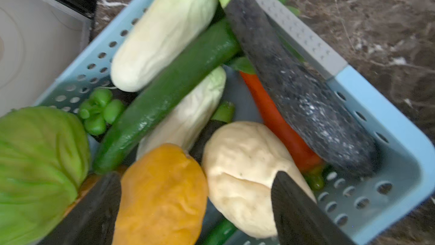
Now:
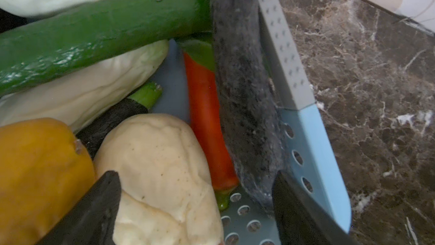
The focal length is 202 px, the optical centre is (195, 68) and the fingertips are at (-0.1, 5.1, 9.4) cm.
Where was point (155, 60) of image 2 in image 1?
[219, 85]
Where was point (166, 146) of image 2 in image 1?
[248, 138]
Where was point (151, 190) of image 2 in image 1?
[246, 169]
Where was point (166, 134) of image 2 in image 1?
[246, 131]
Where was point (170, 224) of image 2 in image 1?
[265, 191]
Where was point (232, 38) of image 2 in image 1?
[254, 48]
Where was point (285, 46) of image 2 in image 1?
[301, 32]
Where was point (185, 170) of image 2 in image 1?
[267, 151]
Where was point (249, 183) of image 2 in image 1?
[321, 151]
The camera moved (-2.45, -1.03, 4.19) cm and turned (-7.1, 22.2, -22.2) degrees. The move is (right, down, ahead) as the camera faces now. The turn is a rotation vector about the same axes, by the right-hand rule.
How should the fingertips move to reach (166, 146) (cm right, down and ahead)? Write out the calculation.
Match in image 1: (248, 138)
Lens distortion: small
Without the rotation = (248, 138) rotated by (7.1, -22.2, 22.2) degrees = (145, 111)
Parallax in y = 111 - 146 = -35 px
Pixels from centre = 111 - 68 = 43 px
Depth = (focal length * move down - pixels from centre * move ahead) / parallax = (202 * (-1.03) - 43 * 4.19) / (-35) = (-208.06 - 180.17) / (-35) = -388.23 / (-35) = 11.1 cm
Right of the camera ≈ -1.6 cm
Down from the camera ≈ 4.0 cm
From the fingertips = (right, down, depth) - fingertips = (-1.6, 4.0, 11.1) - (-0.1, 5.1, 9.4) = (-1.5, -1.1, 1.7) cm
If I closed now, would that point be between the fingertips? no
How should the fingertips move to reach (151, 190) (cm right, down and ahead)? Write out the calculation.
Match in image 1: (246, 169)
Lens distortion: small
Without the rotation = (246, 169) rotated by (7.1, -22.2, 22.2) degrees = (132, 137)
Parallax in y = 137 - 190 = -53 px
Pixels from centre = 137 - 68 = 69 px
Depth = (focal length * move down - pixels from centre * move ahead) / parallax = (202 * (-1.03) - 69 * 4.19) / (-53) = (-208.06 - 289.11) / (-53) = -497.17 / (-53) = 9.4 cm
Right of the camera ≈ -2.0 cm
Down from the camera ≈ 5.3 cm
From the fingertips = (right, down, depth) - fingertips = (-2.0, 5.3, 9.4) - (-0.1, 5.1, 9.4) = (-1.9, 0.2, 0.0) cm
If I closed now, would that point be between the fingertips? yes
